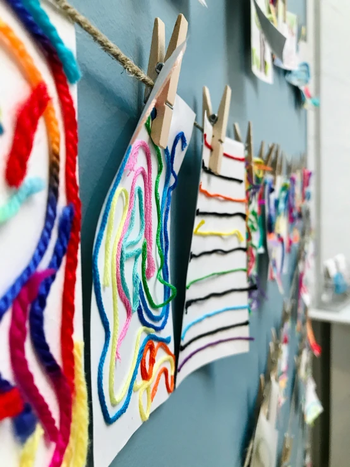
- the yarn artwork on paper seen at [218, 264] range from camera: 15 in
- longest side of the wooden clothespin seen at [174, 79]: 3 in
